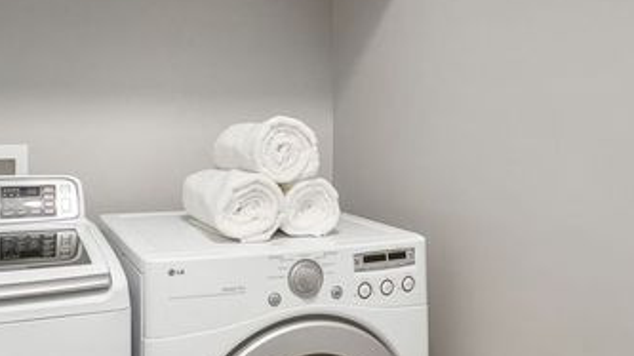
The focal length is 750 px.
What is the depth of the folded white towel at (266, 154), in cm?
178.6
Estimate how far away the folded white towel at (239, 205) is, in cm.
171.6
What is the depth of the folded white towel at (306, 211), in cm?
176.8
